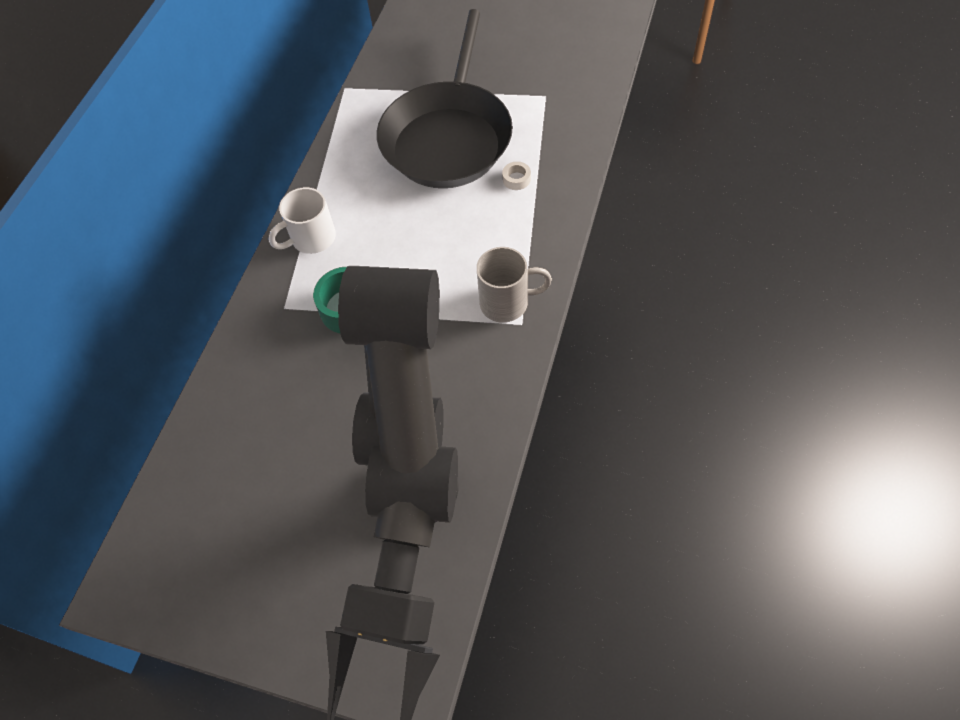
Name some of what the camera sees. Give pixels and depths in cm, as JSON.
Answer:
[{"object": "mug", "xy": [506, 273], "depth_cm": 129.0}]

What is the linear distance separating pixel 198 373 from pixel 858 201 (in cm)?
202.3

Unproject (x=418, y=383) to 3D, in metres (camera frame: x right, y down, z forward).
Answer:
(-0.067, 0.026, 0.893)

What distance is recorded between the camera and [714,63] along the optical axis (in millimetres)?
2767

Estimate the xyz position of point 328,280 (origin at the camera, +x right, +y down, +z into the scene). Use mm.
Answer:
(-238, -125, 1286)

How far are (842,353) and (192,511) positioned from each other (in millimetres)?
1741

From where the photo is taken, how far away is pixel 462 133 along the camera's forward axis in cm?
148.1

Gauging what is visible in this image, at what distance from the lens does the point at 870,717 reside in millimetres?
1752

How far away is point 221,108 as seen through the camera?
172.2 centimetres

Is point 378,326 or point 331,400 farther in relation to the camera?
point 331,400

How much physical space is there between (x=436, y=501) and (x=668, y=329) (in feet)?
4.85

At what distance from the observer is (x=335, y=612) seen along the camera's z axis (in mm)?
1072

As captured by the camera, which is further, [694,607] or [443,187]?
[694,607]

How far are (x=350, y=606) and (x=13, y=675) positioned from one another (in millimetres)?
1424

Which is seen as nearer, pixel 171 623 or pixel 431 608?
pixel 431 608

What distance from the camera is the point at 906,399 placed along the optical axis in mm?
2116

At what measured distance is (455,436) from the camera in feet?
3.90

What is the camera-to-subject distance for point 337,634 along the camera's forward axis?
92.1 cm
